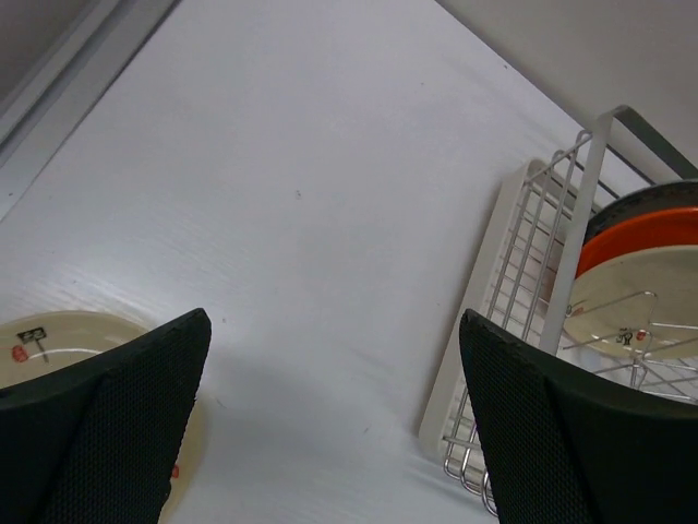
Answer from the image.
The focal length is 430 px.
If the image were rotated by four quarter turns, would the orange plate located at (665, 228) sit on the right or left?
Right
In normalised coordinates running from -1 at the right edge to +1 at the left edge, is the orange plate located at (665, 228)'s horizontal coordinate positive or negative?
Negative
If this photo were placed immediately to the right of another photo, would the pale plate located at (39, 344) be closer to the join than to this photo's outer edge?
Yes
